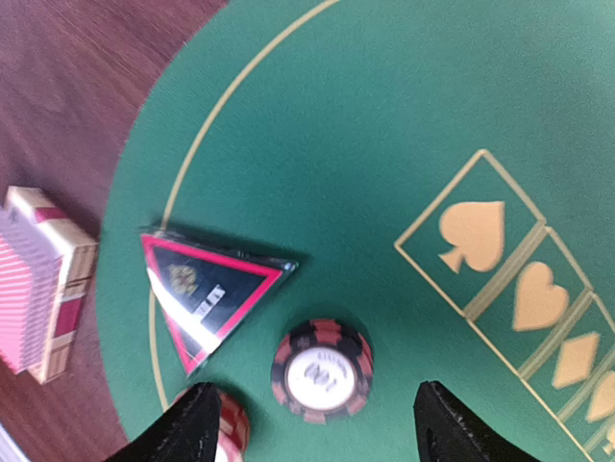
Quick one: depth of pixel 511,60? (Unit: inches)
4.6

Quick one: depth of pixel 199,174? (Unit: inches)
5.1

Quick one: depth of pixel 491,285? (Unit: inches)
4.7

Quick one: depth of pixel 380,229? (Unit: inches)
4.9

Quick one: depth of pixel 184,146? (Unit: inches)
5.2

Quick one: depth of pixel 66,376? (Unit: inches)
5.7

